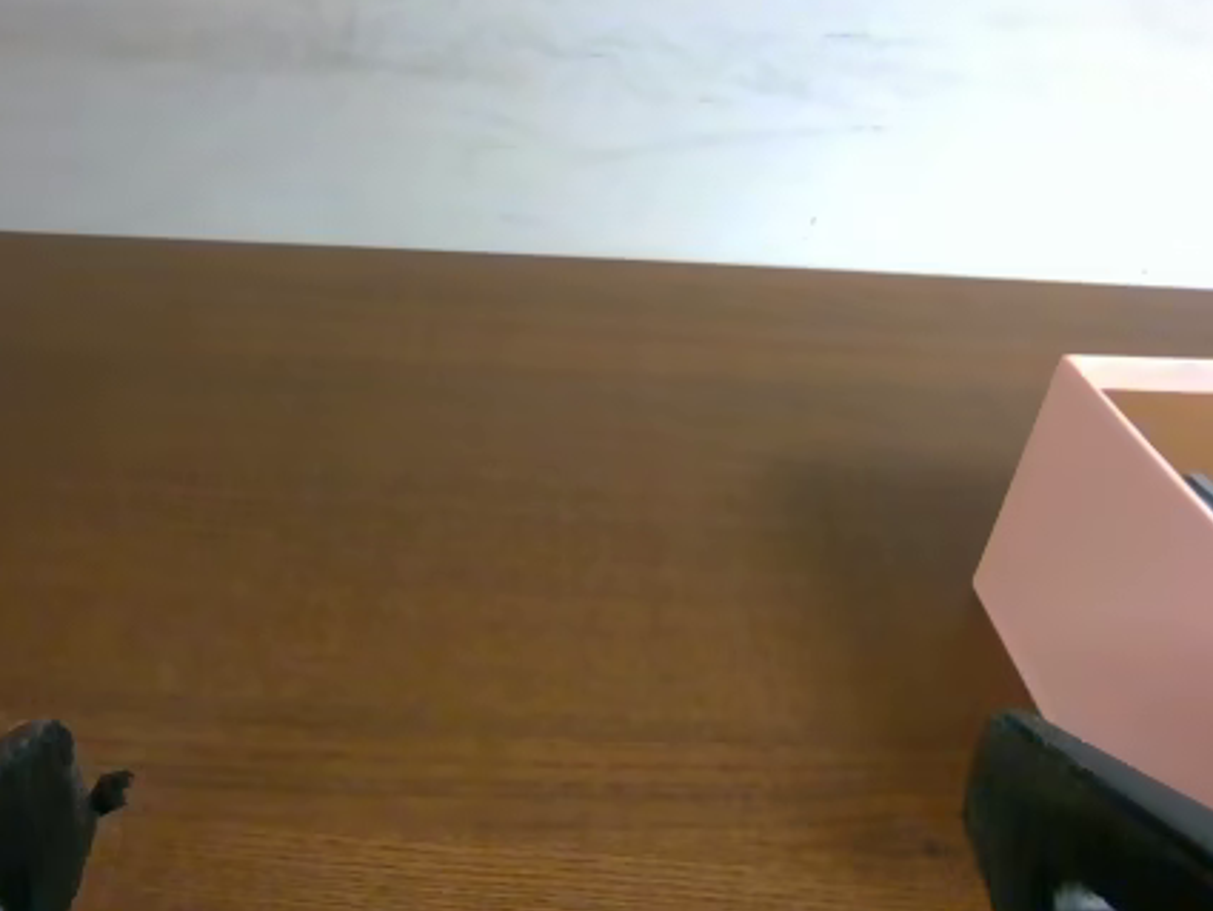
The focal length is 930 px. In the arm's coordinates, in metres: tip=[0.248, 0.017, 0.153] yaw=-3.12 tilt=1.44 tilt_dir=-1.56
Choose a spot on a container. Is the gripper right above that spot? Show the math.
Container: pixel (1105, 621)
Spot straight below the gripper: below the image
Error right in the image ≈ 0.173 m
Error up in the image ≈ 0.138 m
Image right, in the arm's axes = (cos(yaw), sin(yaw)) = (cos(-3.12), sin(-3.12)) = (-1.000, -0.022)
Image up, in the arm's axes = (-sin(yaw), cos(yaw)) = (0.022, -1.000)
Move = error right × image right + error up × image up = 0.173 × (-1.000, -0.022) + 0.138 × (0.022, -1.000) = (-0.170, -0.142) m
New position = tip + move = (0.248, 0.017) + (-0.170, -0.142) = (0.078, -0.125) m
Distance to move = √((-0.170)² + (-0.142)²) = 0.222 m
Lined up (within 0.02 m)? 0.222 ≥ 0.02, so no
